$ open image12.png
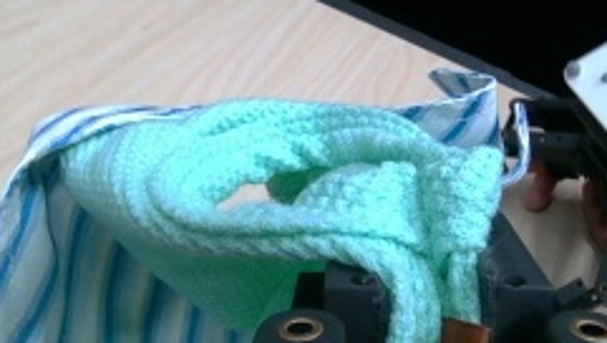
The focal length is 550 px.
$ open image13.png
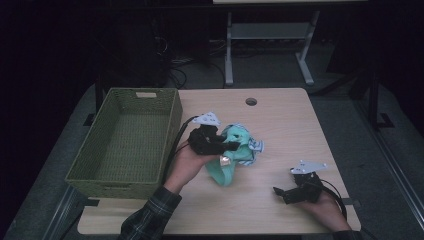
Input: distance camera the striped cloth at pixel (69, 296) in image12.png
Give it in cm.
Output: 13.9 centimeters
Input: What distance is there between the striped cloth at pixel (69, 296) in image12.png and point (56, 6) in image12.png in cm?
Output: 33.7 centimeters
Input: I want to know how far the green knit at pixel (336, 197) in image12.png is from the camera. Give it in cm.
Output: 9.4 centimeters
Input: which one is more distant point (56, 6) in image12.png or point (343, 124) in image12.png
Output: point (56, 6) in image12.png
